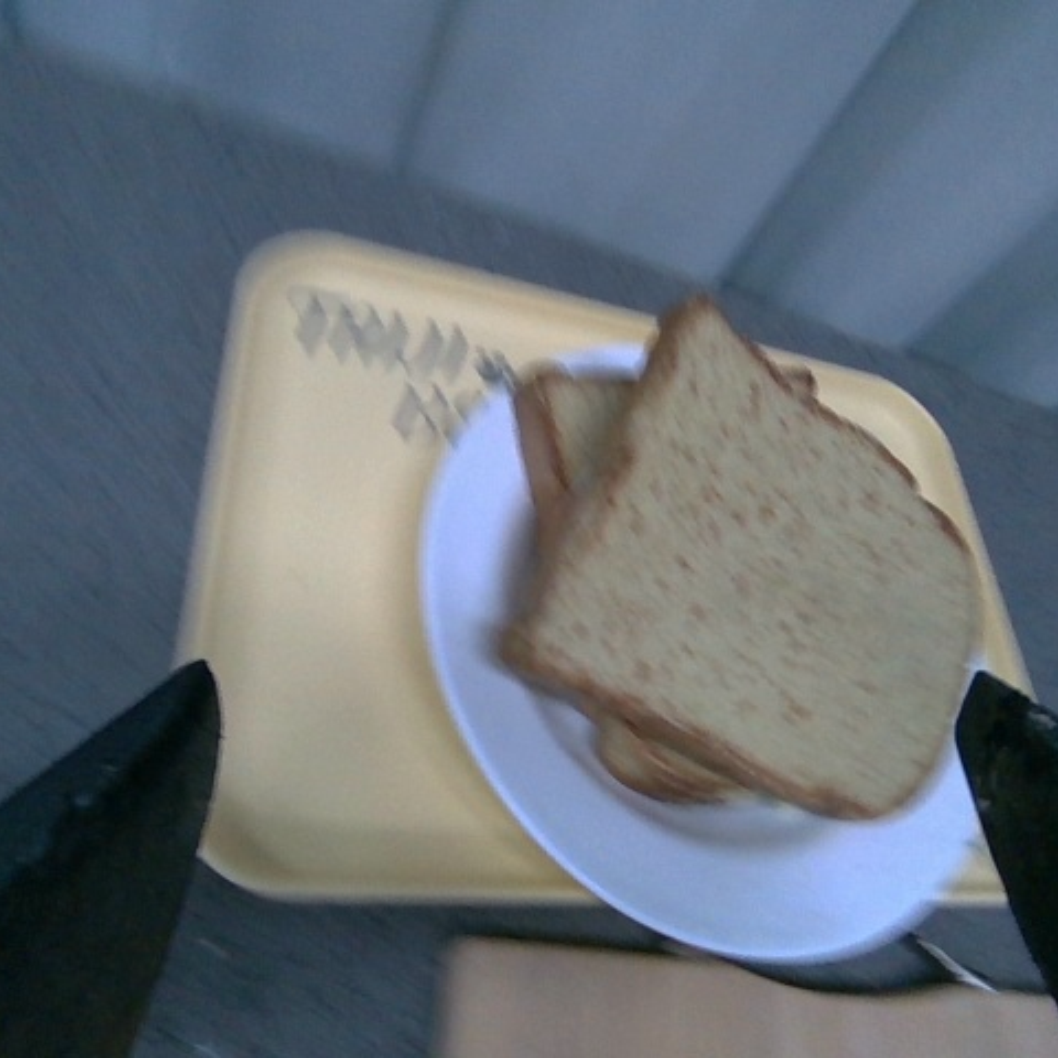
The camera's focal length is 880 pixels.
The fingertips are 6 inches off the tabletop.
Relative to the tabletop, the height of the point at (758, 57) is 4 inches.
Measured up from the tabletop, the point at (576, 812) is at 1 inch.
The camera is 10 inches above the tabletop.
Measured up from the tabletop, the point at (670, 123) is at 3 inches.
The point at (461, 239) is 0 inches above the tabletop.
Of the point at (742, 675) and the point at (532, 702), the point at (742, 675) is higher.
